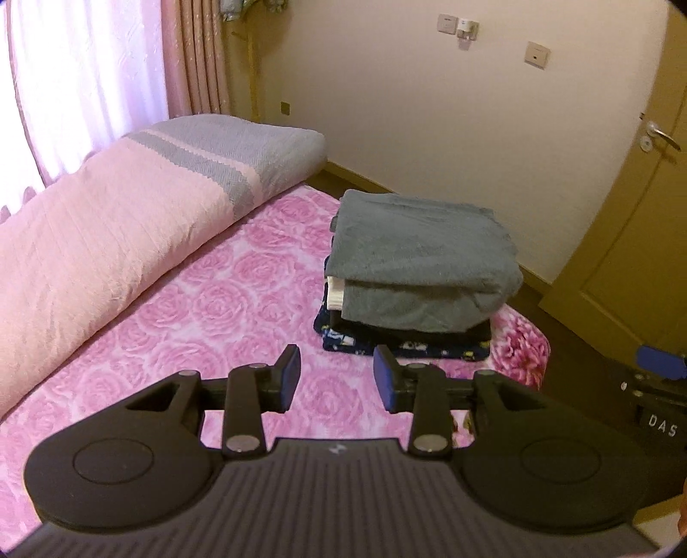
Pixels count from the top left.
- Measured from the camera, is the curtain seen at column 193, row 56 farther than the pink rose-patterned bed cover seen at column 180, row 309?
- Yes
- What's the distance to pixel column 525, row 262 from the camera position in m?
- 1.41 meters
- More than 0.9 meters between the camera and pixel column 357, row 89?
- Yes
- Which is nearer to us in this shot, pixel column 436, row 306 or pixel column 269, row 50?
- Pixel column 436, row 306
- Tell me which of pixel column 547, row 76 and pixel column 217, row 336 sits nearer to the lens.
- Pixel column 217, row 336
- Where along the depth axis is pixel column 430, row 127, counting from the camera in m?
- 1.32 meters
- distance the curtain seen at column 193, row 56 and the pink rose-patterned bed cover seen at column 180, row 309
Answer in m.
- 1.43 meters
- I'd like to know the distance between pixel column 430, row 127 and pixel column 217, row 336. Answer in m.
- 1.28 meters
